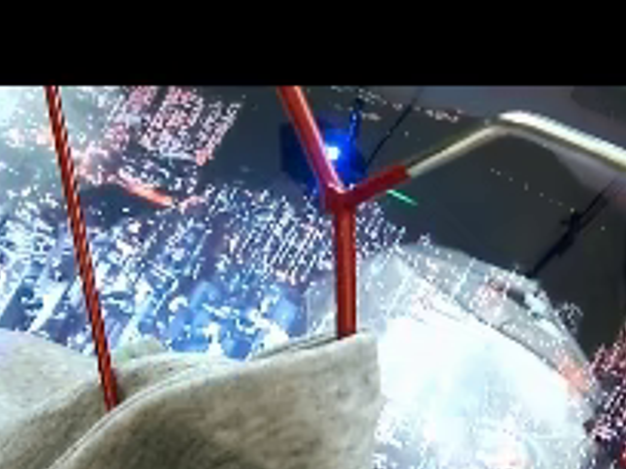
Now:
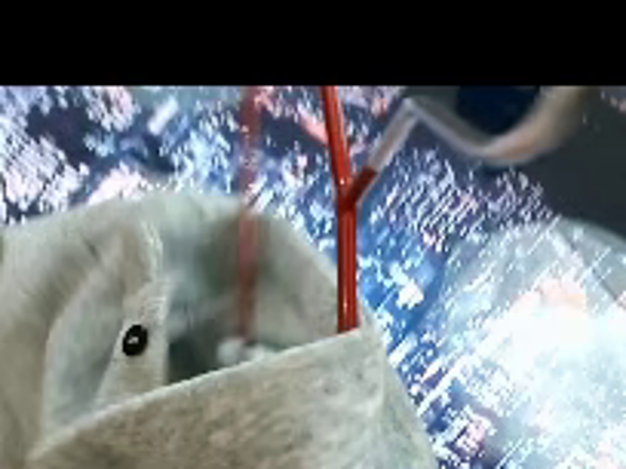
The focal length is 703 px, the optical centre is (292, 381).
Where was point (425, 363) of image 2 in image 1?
hidden
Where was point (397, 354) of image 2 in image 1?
hidden
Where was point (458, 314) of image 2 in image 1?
hidden
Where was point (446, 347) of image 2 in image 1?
hidden
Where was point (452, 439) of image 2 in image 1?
hidden
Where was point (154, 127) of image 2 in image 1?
out of view
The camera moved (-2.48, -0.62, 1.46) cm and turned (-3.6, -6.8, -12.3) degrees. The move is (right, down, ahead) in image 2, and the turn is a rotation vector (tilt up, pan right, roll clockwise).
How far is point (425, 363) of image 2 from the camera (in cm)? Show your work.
Same point in image 1: hidden, so can't triangulate
Estimated depth ≈ 48.7 cm
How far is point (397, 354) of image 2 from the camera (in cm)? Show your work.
Same point in image 1: hidden, so can't triangulate
Estimated depth ≈ 48.7 cm
